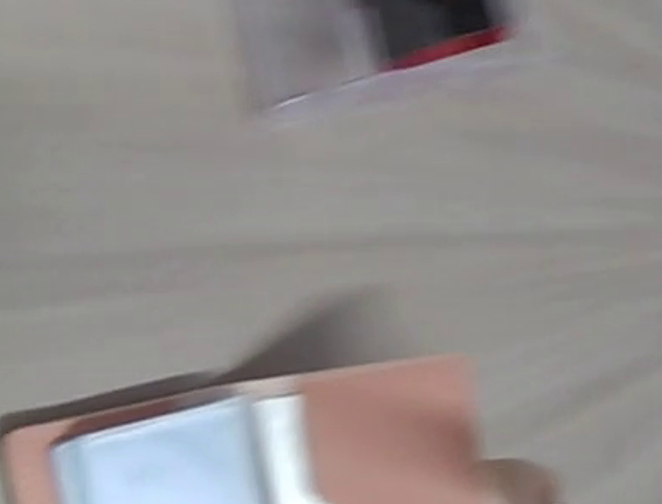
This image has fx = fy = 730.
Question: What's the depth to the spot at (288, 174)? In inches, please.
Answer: Depth: 11 inches.

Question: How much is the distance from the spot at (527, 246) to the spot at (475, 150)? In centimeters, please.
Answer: About 6 centimeters, straight-line.

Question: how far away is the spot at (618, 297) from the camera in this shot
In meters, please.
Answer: 0.46 meters or so.

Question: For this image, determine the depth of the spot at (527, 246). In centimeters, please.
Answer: Its depth is about 38 centimeters.

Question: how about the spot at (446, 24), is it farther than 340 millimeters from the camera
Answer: Nope

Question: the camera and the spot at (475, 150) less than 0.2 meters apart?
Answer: Nope

